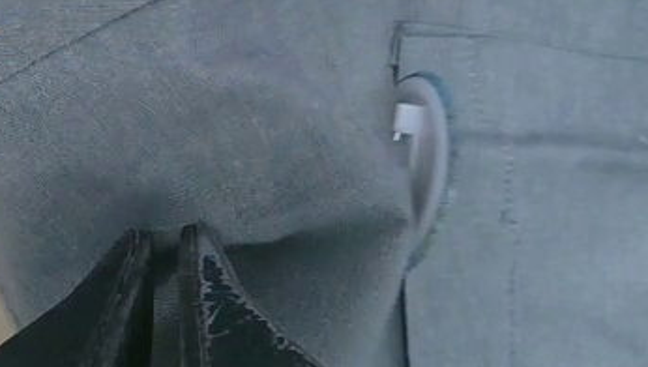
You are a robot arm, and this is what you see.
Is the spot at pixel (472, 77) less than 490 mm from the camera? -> yes
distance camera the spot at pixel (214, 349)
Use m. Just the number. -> 0.090
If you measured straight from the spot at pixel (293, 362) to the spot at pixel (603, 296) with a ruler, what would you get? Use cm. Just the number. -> 16.5
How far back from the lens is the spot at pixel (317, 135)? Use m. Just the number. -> 0.183
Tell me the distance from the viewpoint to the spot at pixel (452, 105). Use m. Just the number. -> 0.209
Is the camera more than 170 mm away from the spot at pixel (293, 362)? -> no
